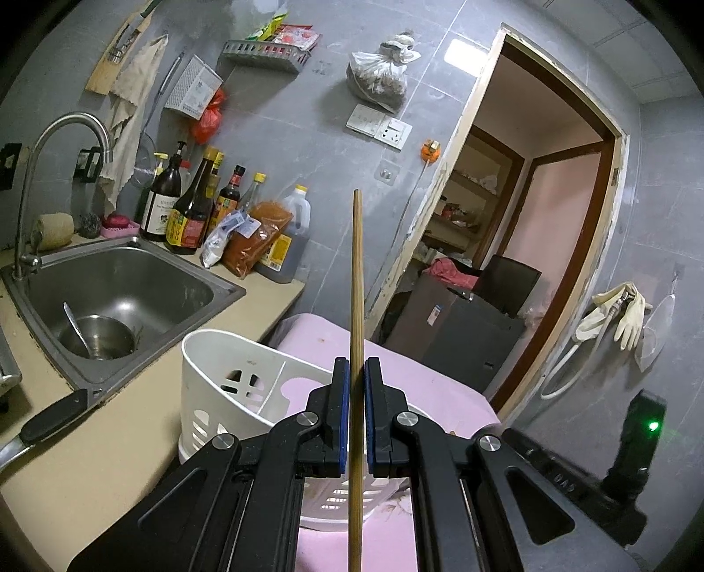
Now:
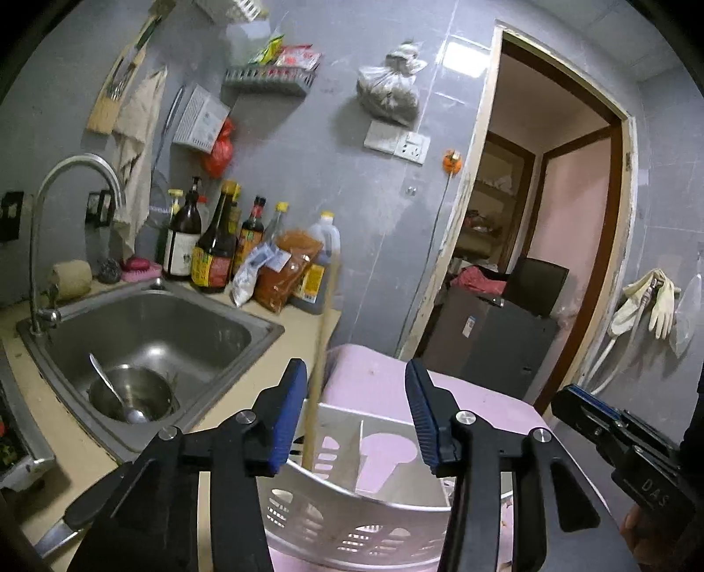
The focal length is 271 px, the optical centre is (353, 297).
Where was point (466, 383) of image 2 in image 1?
[416, 364]
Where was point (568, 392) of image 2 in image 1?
moved
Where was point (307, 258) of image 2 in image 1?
[276, 228]
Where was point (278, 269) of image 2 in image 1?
[248, 236]
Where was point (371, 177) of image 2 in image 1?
[349, 157]
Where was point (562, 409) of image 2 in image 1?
moved
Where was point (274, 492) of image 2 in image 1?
[196, 412]
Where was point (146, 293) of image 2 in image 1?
[122, 248]
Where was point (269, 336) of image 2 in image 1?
[229, 297]
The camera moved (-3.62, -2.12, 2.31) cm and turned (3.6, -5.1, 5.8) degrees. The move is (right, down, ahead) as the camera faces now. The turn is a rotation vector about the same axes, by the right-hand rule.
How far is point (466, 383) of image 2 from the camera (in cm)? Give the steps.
In image 1: (416, 364)
Lens distortion: too large to triangulate
Depth by eye ≈ 52.7 cm
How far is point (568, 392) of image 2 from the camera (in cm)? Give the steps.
In image 1: it moved, so can't triangulate
Depth by eye ≈ 11.5 cm
